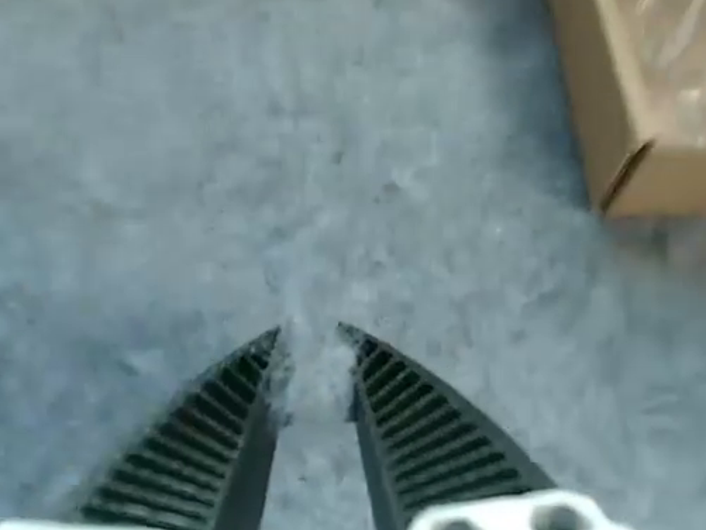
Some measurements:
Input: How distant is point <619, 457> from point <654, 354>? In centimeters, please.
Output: 3.2
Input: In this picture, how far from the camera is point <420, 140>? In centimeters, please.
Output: 22.1
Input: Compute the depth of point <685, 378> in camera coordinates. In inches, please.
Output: 7.3
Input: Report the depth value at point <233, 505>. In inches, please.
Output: 3.7
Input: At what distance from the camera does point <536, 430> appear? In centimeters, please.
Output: 18.1
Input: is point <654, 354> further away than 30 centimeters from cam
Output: no
